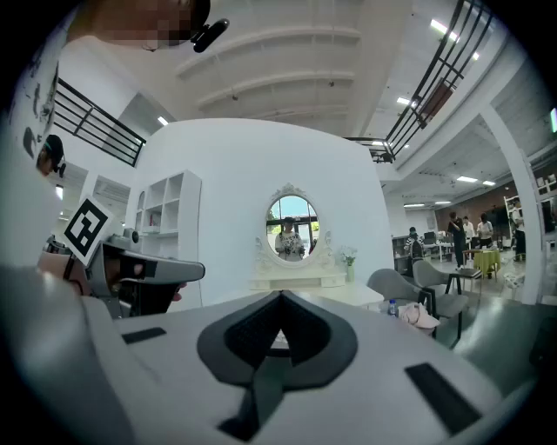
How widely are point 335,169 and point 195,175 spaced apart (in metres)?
1.42

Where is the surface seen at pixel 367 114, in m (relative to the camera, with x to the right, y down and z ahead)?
(2.842, -3.603, 3.074)

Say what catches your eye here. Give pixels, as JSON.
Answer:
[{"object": "mirror", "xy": [291, 229]}]

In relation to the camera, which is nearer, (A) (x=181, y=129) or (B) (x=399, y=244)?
(A) (x=181, y=129)

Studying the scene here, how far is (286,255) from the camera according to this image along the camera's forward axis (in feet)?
3.48

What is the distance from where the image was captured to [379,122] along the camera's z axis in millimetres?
3125

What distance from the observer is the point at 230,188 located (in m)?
1.20

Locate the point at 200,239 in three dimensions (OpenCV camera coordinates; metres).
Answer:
(-0.784, 0.151, 1.165)

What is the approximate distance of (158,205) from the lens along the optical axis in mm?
1112

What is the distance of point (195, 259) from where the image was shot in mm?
1119

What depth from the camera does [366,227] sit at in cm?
103.4

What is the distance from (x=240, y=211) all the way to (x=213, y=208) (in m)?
0.30

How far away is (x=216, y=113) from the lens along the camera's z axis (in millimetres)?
3472

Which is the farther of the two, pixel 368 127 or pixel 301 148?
pixel 368 127

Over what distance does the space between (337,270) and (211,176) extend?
1474 millimetres

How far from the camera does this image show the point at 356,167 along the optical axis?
112.6 cm

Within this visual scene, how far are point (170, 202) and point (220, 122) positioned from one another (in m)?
1.23

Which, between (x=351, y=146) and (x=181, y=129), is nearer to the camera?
(x=351, y=146)
